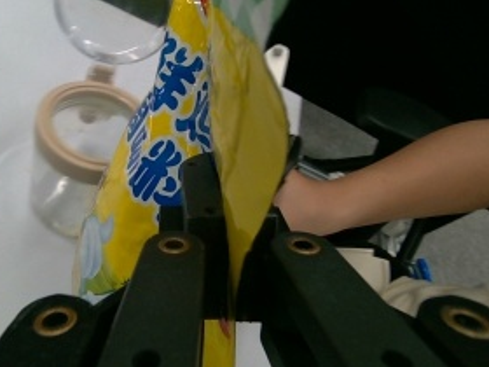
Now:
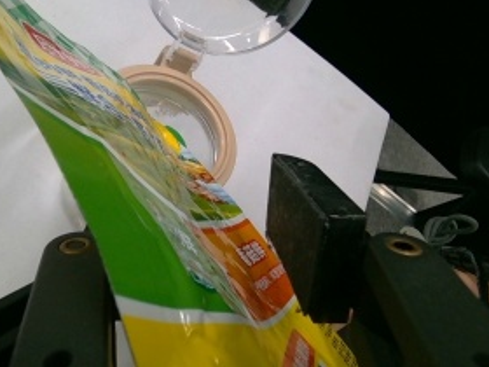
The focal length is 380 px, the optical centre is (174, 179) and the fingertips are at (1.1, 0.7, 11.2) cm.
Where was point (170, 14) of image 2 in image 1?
[82, 39]
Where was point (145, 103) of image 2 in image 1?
[85, 114]
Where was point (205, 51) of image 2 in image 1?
[116, 63]
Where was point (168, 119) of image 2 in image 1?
[104, 123]
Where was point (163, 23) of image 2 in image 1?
[79, 47]
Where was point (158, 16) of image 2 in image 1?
[74, 43]
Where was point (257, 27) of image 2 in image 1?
[151, 38]
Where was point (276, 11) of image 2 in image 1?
[162, 23]
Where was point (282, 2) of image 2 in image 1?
[165, 16]
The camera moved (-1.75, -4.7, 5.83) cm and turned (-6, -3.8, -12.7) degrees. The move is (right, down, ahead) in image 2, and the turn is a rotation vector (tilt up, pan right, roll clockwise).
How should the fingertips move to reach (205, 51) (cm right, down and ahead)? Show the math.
In image 1: (116, 63)
Lens distortion: small
Without the rotation = (116, 63) rotated by (6, 3.8, 12.7) degrees = (172, 11)
Disparity in y = 11 - 51 = -40 px
Pixels from centre = 11 - 179 = -168 px
Depth = (focal length · move down - pixels from centre · move ahead) / disparity = (380 · (-4.7) - (-168) · 5.83) / (-40) = (-1786 - (-979.44)) / (-40) = -806.56 / (-40) = 20.2 cm
Right of the camera = (x - centre x) · depth / focal length = (205 - 174) · 20.2 / 380 = 1.6 cm
Down from the camera = (y - centre y) · depth / focal length = (51 - 179) · 20.2 / 380 = -6.8 cm
From the fingertips = (right, down, depth) - fingertips = (1.6, -6.8, 20.2) - (1.1, 0.7, 11.2) = (0.5, -7.5, 9.0) cm
Is that point where the fingertips would close? no
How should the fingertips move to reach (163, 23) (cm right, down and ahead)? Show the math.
In image 1: (79, 47)
Lens distortion: small
Without the rotation = (79, 47) rotated by (6, 3.8, 12.7) degrees = (138, -13)
Disparity in y = -13 - 23 = -36 px
Pixels from centre = -13 - 179 = -192 px
Depth = (focal length · move down - pixels from centre · move ahead) / disparity = (380 · (-4.7) - (-192) · 5.83) / (-36) = (-1786 - (-1119.36)) / (-36) = -666.64 / (-36) = 18.5 cm
Right of the camera = (x - centre x) · depth / focal length = (163 - 174) · 18.5 / 380 = -0.5 cm
Down from the camera = (y - centre y) · depth / focal length = (23 - 179) · 18.5 / 380 = -7.6 cm
From the fingertips = (right, down, depth) - fingertips = (-0.5, -7.6, 18.5) - (1.1, 0.7, 11.2) = (-1.6, -8.3, 7.3) cm
Is that point where the fingertips would close? no
